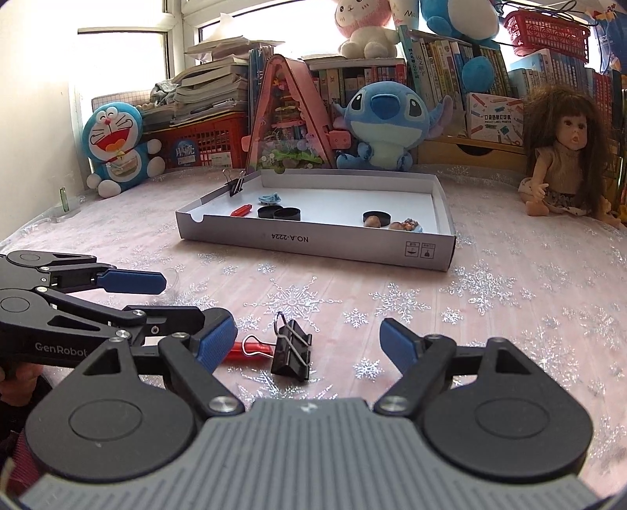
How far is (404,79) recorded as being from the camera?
0.476m

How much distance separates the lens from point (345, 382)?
0.155m

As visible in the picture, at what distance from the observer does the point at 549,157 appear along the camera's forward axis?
353 millimetres

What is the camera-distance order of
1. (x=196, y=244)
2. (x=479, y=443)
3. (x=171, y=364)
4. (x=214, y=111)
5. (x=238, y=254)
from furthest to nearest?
(x=214, y=111) → (x=196, y=244) → (x=238, y=254) → (x=171, y=364) → (x=479, y=443)

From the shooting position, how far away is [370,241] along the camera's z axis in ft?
0.830

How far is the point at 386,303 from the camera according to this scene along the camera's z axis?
0.215 m

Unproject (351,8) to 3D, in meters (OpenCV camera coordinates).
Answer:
(0.099, -0.567, 0.511)

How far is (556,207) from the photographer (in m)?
0.347

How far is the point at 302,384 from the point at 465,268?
183 millimetres

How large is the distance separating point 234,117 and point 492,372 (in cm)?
66.6

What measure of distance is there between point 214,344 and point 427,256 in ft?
0.645

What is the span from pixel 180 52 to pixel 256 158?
671 millimetres

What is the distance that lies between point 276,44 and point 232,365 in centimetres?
73.2

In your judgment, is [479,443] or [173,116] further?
[173,116]

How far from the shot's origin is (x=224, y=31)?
1.834 ft

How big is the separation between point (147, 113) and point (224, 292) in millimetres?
660

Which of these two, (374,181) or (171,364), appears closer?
(171,364)

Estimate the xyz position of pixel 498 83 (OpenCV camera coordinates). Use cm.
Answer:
(39.4, -34.7, 44.2)

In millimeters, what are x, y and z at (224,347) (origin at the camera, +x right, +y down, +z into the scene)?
(-36, 42, 116)

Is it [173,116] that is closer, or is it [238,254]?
[238,254]

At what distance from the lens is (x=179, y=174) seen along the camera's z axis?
664 mm

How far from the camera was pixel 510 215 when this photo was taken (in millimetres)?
351

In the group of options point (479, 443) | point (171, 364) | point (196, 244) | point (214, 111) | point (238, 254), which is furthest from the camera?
point (214, 111)
